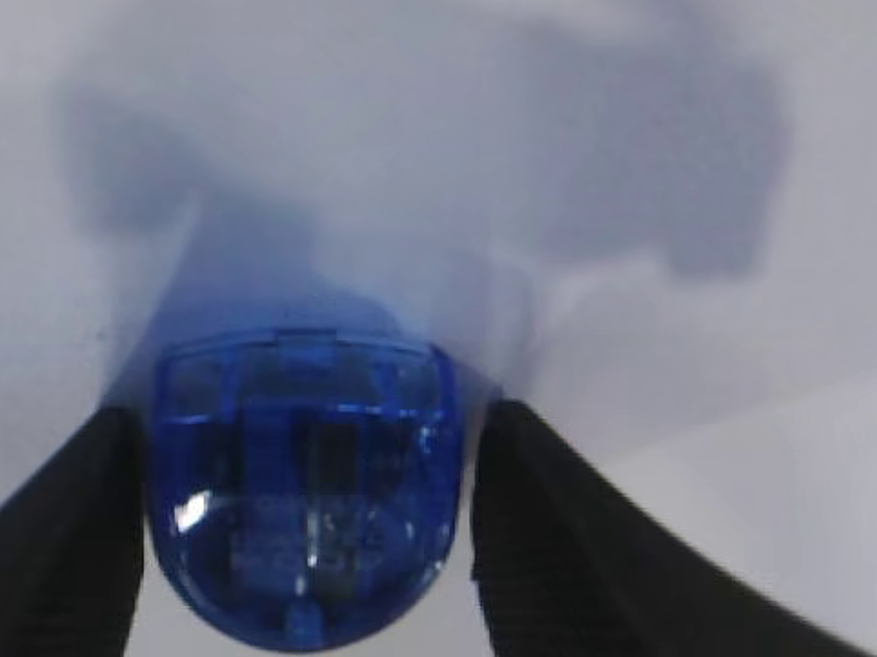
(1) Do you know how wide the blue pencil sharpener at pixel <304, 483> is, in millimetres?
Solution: 37 mm.
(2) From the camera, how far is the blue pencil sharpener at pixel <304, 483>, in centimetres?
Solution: 10 cm.
